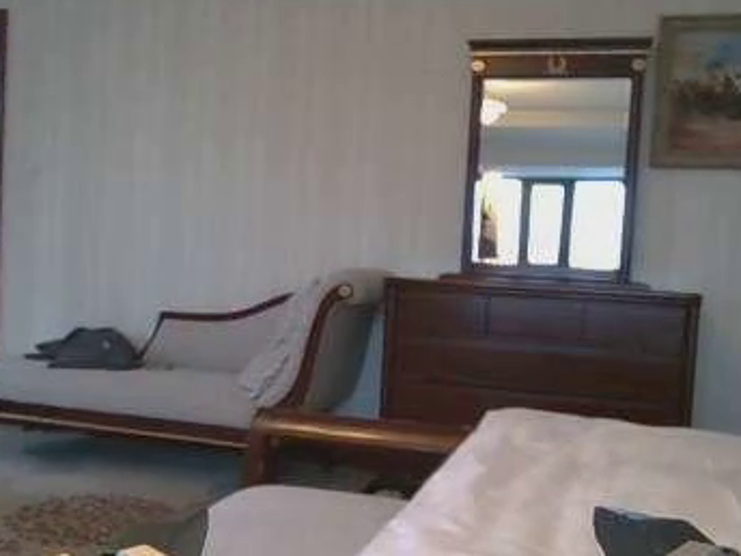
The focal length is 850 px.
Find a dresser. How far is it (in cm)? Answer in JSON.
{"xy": [474, 345], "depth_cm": 312.6}
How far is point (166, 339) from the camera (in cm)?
381.0
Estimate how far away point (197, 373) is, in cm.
354.7
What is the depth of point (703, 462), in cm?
131.9
